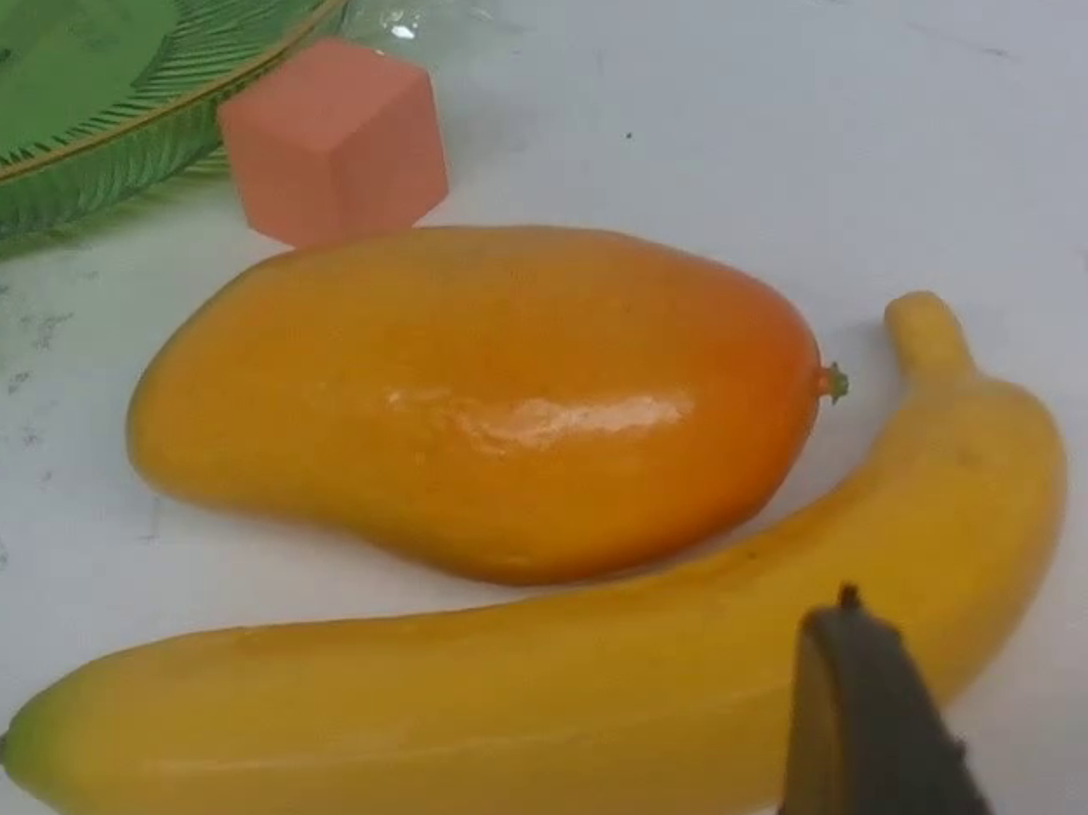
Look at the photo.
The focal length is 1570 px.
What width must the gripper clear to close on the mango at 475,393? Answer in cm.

6.5cm

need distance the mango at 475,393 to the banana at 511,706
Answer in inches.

2.1in

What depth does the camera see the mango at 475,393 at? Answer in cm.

25.7cm

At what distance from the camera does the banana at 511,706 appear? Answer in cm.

22.7cm

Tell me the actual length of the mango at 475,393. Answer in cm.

10.9cm

